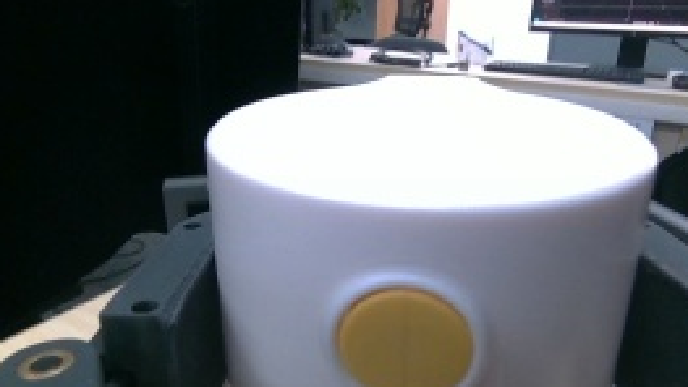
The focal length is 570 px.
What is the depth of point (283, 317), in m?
0.067
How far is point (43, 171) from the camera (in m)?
1.412
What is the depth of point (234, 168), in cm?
6.8
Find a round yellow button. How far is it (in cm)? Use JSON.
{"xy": [404, 336], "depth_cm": 6.0}
